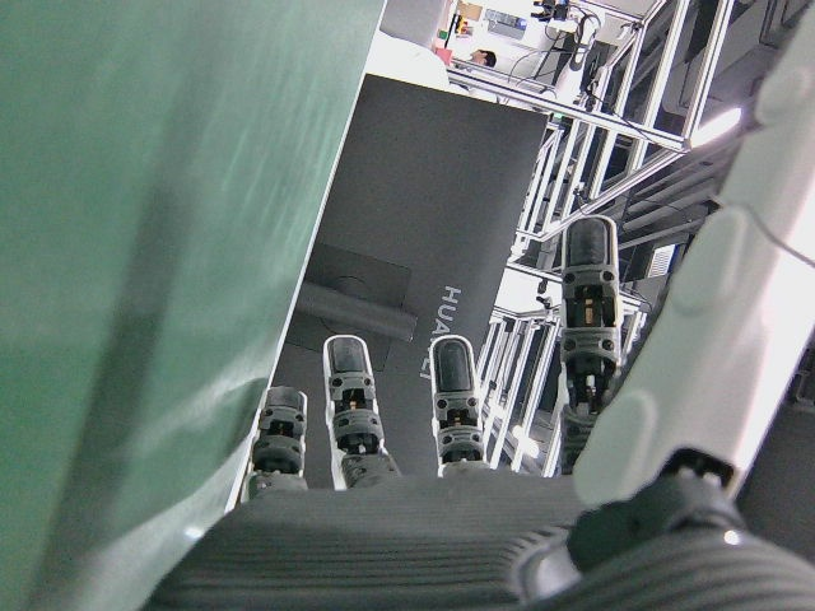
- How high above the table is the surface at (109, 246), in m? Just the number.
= 0.00
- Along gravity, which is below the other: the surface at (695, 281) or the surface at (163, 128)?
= surface at (163, 128)
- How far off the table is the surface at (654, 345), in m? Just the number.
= 0.07
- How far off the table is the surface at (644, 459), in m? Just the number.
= 0.08
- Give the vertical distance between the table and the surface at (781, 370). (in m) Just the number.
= 0.09
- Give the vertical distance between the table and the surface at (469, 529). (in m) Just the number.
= 0.06
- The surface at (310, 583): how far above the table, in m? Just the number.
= 0.04
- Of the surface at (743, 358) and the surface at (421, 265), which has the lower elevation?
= surface at (421, 265)
